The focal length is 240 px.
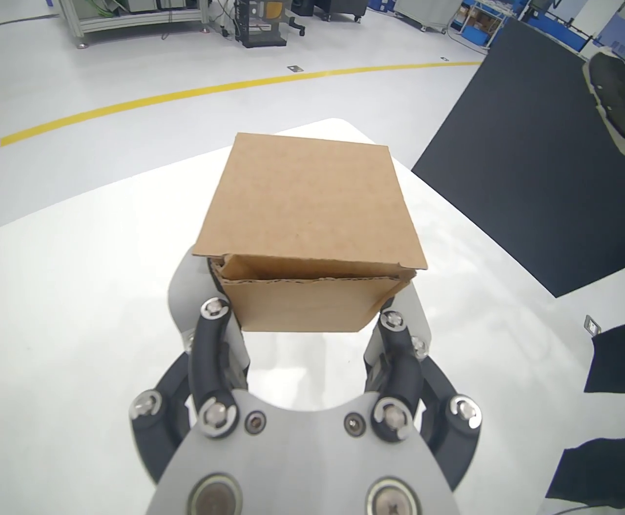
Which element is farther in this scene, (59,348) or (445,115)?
(445,115)

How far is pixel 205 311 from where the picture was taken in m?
0.083

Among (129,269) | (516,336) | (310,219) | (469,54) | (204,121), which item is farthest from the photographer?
(469,54)

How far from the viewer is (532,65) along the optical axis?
1.866 ft

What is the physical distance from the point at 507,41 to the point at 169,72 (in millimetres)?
2163

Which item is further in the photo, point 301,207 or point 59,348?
point 59,348

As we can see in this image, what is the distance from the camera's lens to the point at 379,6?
438.9cm

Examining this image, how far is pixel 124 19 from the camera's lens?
5.846 ft

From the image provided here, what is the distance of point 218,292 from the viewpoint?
0.090 meters

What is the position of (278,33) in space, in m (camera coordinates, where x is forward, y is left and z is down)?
(2.348, 0.285, -2.412)

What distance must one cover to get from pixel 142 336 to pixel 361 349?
218 mm

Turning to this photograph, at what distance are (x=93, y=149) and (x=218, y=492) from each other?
5.665ft

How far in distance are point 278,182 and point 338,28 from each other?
4565 mm

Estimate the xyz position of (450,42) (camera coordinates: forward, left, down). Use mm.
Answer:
(4190, -2848, -4270)

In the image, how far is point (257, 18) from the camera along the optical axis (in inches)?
83.98

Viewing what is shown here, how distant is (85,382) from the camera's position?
0.621 feet

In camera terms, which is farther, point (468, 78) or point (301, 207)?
point (468, 78)

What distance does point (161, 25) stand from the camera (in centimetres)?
219.6

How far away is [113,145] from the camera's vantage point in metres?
1.228

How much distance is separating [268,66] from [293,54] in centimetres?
47.0

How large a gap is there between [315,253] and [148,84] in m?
2.281

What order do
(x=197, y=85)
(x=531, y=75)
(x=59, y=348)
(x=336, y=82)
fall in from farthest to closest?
(x=336, y=82) > (x=197, y=85) > (x=531, y=75) > (x=59, y=348)

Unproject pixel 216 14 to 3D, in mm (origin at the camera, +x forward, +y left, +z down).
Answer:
(2236, 925, -2566)
